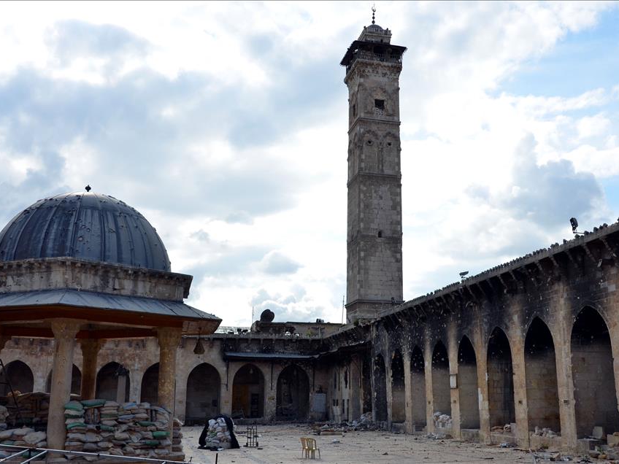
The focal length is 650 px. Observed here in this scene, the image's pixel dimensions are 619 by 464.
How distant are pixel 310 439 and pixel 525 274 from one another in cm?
969

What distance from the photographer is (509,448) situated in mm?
23605

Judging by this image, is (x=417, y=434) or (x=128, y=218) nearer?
(x=128, y=218)

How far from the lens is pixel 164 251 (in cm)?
1751

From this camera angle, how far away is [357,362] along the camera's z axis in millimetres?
40836

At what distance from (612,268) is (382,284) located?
90.8 feet

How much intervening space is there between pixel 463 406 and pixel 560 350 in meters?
8.02

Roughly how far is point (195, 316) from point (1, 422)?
4786 millimetres

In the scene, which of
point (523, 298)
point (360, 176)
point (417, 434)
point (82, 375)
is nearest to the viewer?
point (82, 375)

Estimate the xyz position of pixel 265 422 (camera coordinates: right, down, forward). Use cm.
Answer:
(-301, 1296, 4445)

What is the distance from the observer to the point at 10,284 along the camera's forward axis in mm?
15239

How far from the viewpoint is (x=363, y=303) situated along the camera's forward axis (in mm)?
46021

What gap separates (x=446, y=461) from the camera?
62.5 ft

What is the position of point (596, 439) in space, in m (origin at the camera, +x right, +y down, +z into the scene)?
(8.85, 6.42, 20.12)

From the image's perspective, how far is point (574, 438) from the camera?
20.7 metres

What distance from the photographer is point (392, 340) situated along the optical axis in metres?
35.8

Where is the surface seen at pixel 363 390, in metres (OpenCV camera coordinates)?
(3.28, 9.71, 39.87)

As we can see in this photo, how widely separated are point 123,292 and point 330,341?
31.9 meters

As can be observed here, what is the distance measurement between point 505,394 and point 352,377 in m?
15.9

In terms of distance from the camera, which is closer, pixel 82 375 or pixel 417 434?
pixel 82 375

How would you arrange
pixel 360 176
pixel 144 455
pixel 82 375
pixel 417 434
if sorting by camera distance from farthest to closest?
pixel 360 176 → pixel 417 434 → pixel 82 375 → pixel 144 455

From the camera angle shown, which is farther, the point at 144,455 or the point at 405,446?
the point at 405,446

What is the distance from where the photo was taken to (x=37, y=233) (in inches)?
621
